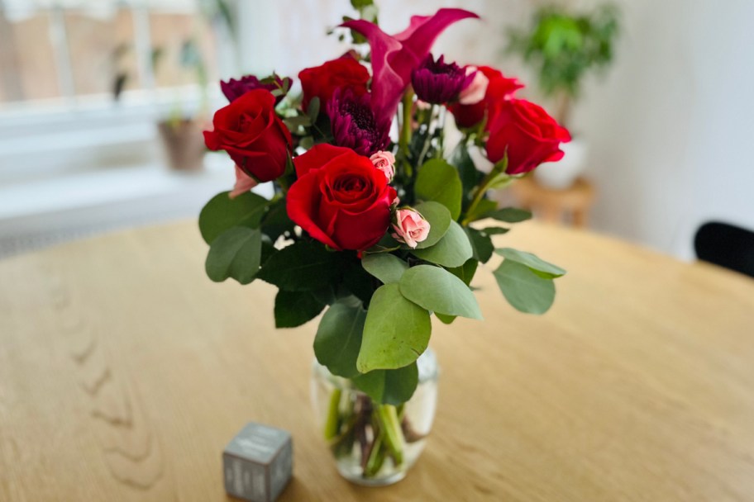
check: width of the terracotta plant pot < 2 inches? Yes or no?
No

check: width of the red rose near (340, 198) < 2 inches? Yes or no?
No

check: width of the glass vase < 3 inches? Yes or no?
No

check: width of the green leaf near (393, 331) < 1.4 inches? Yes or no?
No

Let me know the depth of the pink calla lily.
32.5 inches

